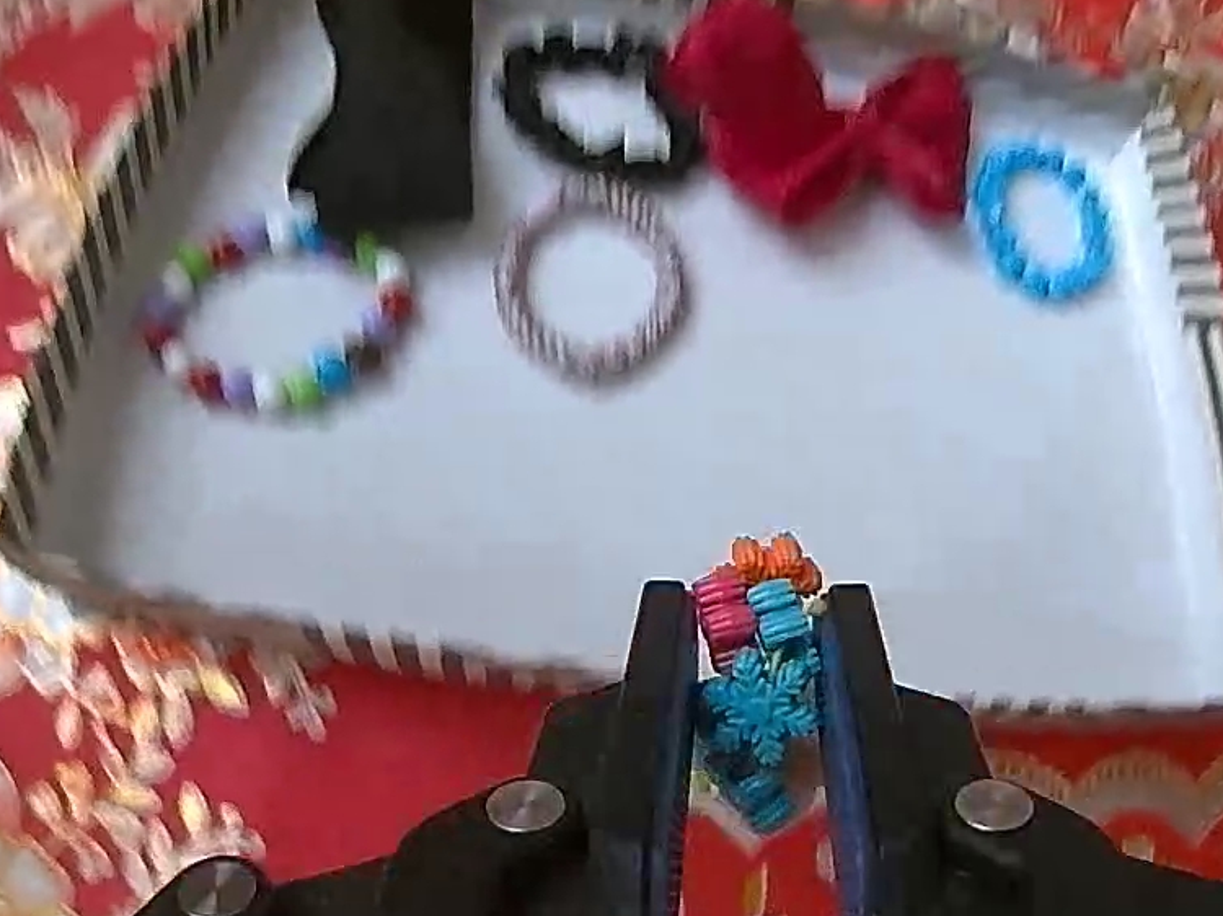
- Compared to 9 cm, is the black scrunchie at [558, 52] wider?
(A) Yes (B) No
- B
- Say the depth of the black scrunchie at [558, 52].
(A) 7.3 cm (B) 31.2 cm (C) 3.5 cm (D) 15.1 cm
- B
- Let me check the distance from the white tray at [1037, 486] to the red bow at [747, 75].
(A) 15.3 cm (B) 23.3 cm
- A
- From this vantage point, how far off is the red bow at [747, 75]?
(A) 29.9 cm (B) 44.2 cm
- A
